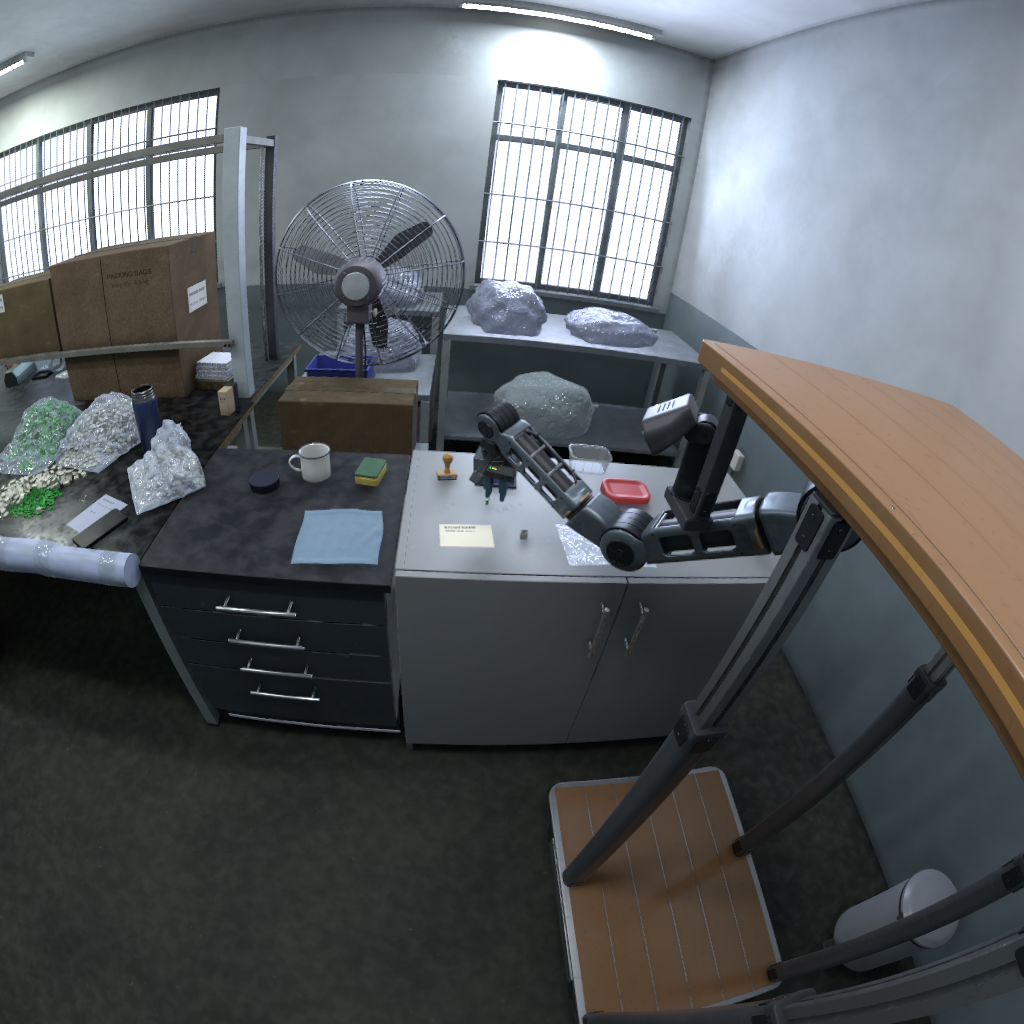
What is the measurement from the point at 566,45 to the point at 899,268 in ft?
8.20

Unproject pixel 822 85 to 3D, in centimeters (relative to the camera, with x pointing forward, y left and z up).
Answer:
(145.4, -142.1, 195.2)

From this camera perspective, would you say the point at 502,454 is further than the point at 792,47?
No

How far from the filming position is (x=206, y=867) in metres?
1.04

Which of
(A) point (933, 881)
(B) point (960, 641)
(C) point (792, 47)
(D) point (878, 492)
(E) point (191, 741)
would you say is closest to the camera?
(B) point (960, 641)

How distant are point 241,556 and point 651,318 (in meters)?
3.27

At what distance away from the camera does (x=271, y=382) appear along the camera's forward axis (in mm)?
1973

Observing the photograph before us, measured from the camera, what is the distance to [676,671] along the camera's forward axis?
1321mm

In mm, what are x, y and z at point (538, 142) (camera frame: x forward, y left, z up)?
(2717, -171, 2388)

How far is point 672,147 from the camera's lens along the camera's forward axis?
2784mm

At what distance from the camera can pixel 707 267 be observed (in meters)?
2.79

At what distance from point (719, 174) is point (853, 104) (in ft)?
4.16

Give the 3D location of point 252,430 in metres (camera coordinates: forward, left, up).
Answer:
(1.798, 1.006, 0.316)

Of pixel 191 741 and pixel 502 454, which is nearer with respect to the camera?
pixel 502 454

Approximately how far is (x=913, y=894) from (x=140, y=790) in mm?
2287

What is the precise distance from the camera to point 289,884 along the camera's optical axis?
1067 mm

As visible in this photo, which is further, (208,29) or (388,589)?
(208,29)

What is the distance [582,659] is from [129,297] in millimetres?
1972

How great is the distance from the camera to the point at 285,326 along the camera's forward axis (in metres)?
3.25

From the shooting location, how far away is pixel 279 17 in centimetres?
192.7

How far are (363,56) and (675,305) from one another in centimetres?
271.4

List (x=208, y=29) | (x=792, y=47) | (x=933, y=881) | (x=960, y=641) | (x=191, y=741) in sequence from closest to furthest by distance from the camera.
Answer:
(x=960, y=641) < (x=933, y=881) < (x=191, y=741) < (x=792, y=47) < (x=208, y=29)

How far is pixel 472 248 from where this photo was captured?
10.111 feet
